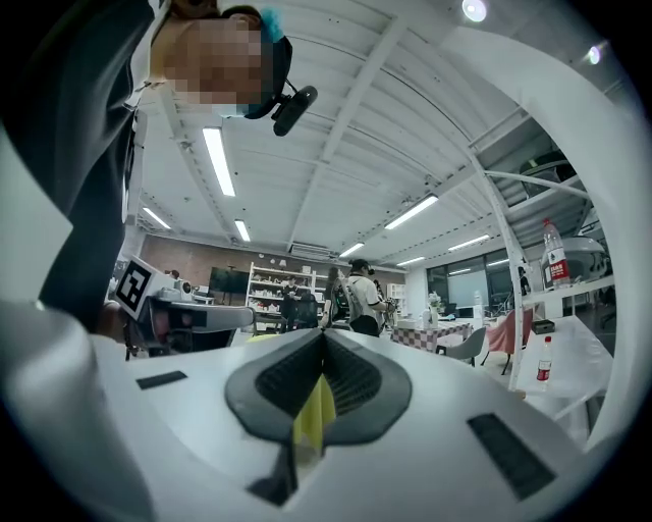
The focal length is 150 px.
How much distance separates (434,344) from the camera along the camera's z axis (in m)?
1.21

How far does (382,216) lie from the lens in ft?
10.74

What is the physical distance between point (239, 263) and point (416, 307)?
6.36m

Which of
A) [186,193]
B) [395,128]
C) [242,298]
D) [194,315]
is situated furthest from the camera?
[242,298]

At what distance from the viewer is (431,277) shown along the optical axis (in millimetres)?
5130

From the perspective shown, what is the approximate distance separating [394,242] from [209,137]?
482.4 cm

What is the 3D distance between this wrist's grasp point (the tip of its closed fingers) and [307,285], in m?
4.98

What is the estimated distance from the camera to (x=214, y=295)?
4.20 meters

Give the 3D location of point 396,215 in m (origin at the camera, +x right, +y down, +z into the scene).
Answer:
(1.570, -0.894, 3.160)

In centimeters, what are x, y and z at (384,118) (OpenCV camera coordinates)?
(66.3, -154.2, 132.4)

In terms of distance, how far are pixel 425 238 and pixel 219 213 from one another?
5644 mm

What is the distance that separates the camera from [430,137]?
1400 millimetres

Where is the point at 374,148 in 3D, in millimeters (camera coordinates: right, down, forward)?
(643, -1420, 1738)

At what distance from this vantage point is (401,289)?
5.59 m

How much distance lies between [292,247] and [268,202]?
2071 millimetres

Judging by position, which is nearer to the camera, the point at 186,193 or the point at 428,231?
the point at 186,193

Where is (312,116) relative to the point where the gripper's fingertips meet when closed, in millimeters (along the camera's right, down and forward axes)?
(-142, -1628, 1279)

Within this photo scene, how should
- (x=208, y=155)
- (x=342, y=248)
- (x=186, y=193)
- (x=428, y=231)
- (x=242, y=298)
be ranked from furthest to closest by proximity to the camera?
(x=342, y=248) > (x=242, y=298) > (x=428, y=231) > (x=186, y=193) > (x=208, y=155)

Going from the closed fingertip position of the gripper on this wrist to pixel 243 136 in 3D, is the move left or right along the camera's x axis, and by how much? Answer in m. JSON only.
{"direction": "left", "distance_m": 1.065}

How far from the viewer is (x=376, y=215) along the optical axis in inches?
128.72

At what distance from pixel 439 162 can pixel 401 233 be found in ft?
7.86

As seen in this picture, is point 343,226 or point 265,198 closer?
point 265,198

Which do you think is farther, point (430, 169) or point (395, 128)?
point (430, 169)

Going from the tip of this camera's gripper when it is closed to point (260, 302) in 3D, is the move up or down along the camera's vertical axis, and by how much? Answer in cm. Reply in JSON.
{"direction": "down", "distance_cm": 136.0}

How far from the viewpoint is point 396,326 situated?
1.72 meters

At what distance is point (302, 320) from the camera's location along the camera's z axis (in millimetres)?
2803

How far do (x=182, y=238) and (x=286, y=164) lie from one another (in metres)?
5.05
